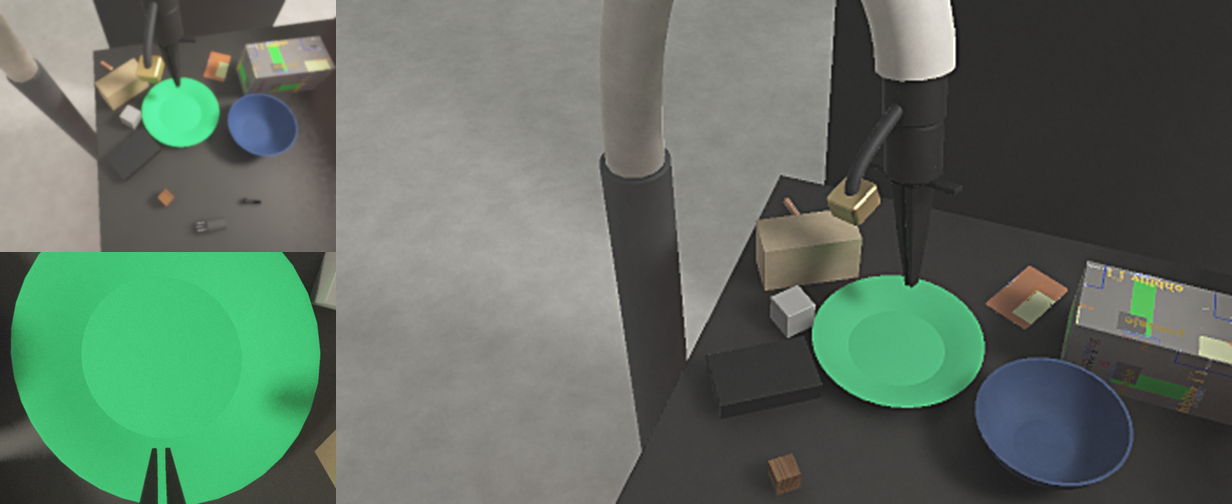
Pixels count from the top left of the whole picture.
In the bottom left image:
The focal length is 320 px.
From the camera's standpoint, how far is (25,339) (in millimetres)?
199

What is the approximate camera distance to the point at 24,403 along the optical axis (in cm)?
20.7

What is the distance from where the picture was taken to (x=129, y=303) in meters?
0.196

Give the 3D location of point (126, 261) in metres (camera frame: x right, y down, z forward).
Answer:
(-0.024, -0.068, 0.186)

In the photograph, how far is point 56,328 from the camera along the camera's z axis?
201 mm

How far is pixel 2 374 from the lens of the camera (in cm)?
22.8

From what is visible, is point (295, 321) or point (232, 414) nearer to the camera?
point (295, 321)

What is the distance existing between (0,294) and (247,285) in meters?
0.161

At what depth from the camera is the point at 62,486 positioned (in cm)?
24.1

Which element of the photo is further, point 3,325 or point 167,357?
point 3,325

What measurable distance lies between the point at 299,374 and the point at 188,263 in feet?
0.285

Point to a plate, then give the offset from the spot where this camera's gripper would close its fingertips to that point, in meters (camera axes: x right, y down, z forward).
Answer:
(165, 364), offset (0.002, -0.045, 0.052)

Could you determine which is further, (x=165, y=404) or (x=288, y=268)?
(x=165, y=404)

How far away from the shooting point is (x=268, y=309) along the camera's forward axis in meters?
0.174

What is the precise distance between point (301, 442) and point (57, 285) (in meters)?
0.177

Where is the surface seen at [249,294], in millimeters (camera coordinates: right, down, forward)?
(45, -46, 176)

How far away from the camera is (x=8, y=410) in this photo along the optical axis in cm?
23.4

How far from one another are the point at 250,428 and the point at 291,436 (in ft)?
0.077
